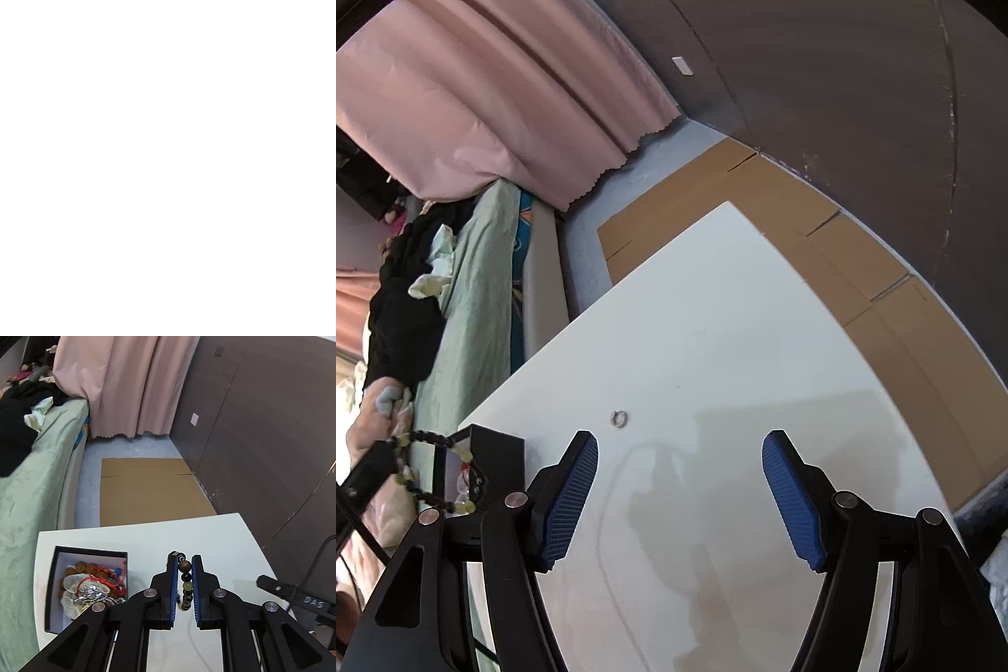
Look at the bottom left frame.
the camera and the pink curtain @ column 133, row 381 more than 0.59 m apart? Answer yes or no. Yes.
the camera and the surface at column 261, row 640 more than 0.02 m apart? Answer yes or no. Yes.
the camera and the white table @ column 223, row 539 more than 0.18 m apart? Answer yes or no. Yes.
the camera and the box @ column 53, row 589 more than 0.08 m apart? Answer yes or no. Yes.
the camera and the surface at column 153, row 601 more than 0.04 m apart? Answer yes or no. Yes.
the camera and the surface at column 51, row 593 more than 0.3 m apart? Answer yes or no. No.
